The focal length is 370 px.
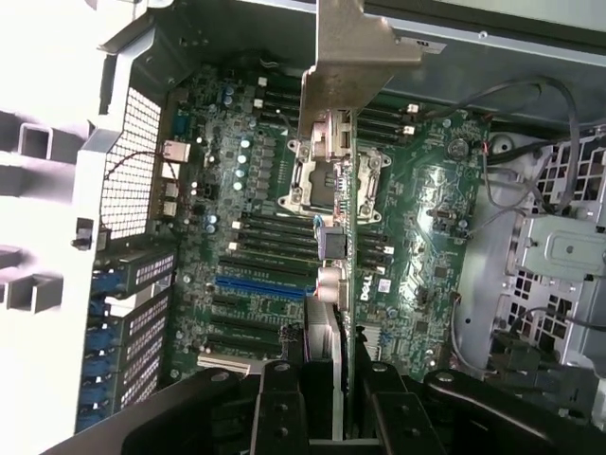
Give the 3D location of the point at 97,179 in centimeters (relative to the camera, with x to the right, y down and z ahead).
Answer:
(-12.1, -3.1, 21.9)

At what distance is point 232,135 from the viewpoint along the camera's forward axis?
0.363m

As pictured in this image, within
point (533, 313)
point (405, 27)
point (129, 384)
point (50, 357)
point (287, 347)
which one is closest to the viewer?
point (287, 347)

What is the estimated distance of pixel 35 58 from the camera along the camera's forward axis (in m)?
0.376

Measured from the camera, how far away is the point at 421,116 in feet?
1.146

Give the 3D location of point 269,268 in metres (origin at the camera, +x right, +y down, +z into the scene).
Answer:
(-0.032, 0.036, 0.369)

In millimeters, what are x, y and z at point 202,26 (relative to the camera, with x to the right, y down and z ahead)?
(-75, -154, 276)

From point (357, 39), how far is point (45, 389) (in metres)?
0.480

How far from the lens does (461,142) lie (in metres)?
0.362

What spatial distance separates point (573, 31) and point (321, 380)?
0.813 feet

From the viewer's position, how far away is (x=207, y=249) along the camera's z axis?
1.223 ft

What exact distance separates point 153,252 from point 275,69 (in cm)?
20.0

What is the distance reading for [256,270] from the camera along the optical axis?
0.370 m

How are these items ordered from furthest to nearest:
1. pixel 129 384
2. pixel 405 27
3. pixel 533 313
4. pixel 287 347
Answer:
pixel 533 313
pixel 129 384
pixel 405 27
pixel 287 347

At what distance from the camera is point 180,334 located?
0.378 m

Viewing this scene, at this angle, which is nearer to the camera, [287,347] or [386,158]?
[287,347]

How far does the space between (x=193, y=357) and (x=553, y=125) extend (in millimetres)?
432

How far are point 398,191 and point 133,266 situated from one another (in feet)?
0.812

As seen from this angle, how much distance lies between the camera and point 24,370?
1.312ft

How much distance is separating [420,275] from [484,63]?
0.651 ft

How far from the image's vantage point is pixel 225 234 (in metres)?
0.371

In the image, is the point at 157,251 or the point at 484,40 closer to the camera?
the point at 484,40
